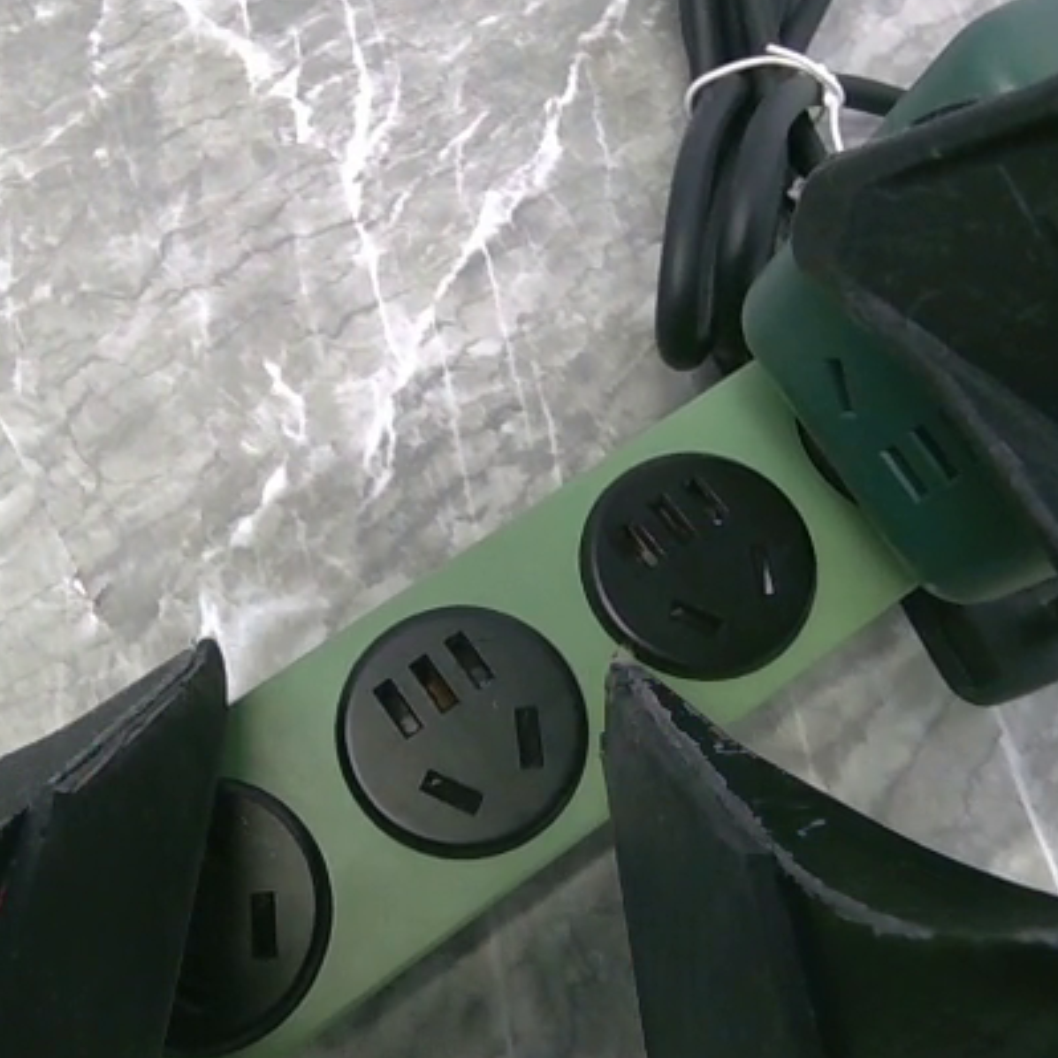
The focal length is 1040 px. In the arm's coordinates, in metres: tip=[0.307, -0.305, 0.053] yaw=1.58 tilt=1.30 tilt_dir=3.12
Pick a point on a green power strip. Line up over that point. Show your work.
Green power strip: pixel (523, 552)
Going straight down, the gripper lands at: (413, 684)
Error right in the image ~ 0.016 m
Error up in the image ~ 0.021 m
Image right, in the arm's axes = (cos(yaw), sin(yaw)) = (cos(1.58), sin(1.58)) = (-0.009, 1.000)
Image up, in the arm's axes = (-sin(yaw), cos(yaw)) = (-1.000, -0.009)
Move = error right * image right + error up * image up = 0.016 * (-0.009, 1.000) + 0.021 * (-1.000, -0.009) = (-0.021, 0.016) m
Target = tip + move = (0.307, -0.305) + (-0.021, 0.016) = (0.286, -0.289) m
Length of the move = sqrt((-0.021)**2 + 0.016**2) = 0.026 m
Lined up already (within 0.02 m)? 0.026 >= 0.02, so no
